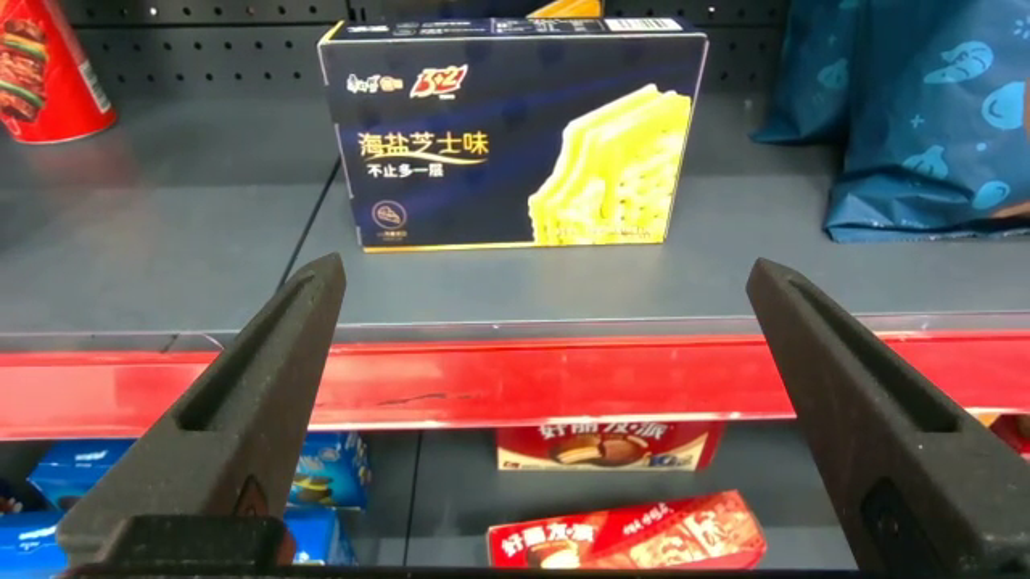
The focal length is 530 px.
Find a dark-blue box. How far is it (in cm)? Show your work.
Pixel: (515, 137)
Edges: (336, 138), (688, 127)
Span in pixels = sqrt((688 - 336)^2 + (138 - 127)^2) = 352 px
Real span ≈ 20.5 cm
Depth = focal length * real span / span in pixels = 530 * 20.5 / 352 = 30.9 cm
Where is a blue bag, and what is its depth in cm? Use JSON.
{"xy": [918, 111], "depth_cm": 33.0}
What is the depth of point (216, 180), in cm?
40.0
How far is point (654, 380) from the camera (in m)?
0.294
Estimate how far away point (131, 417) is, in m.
0.293
